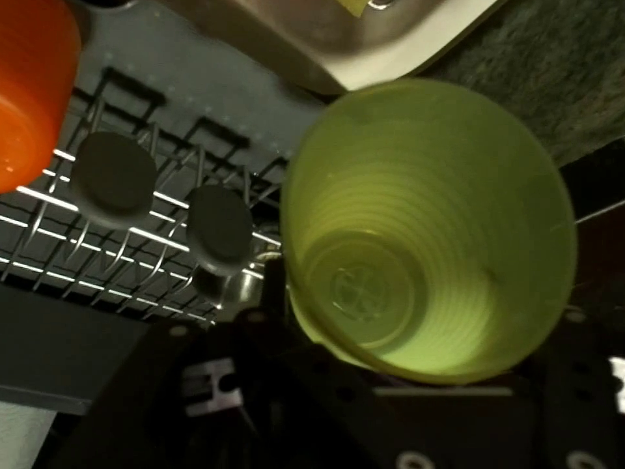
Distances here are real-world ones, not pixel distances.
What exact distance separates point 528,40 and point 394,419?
0.28 meters

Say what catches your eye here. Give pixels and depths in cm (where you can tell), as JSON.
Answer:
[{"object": "dishrack", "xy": [75, 207]}, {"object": "yellow-green plastic cup", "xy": [433, 189], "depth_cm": 18.3}]

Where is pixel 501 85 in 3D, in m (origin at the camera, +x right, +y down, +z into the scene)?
(0.124, -0.098, 0.319)

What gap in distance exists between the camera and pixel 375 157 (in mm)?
178

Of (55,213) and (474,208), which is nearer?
(474,208)

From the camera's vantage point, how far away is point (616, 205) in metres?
0.35

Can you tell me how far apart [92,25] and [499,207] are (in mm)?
229

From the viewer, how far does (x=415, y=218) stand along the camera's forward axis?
0.633 feet

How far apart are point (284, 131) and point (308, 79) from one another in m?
0.05

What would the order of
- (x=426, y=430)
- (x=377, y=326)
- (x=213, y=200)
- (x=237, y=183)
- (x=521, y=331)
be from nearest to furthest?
(x=426, y=430) → (x=521, y=331) → (x=377, y=326) → (x=213, y=200) → (x=237, y=183)

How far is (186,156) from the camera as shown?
34.0 centimetres

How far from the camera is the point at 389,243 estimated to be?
0.672ft

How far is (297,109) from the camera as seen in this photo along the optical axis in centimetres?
31.0

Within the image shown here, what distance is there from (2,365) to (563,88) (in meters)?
0.53

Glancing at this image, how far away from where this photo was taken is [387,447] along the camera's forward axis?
0.07m

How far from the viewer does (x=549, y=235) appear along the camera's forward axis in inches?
5.88

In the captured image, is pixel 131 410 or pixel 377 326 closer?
pixel 131 410

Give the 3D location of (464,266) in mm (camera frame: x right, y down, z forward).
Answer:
(57, 12, 182)
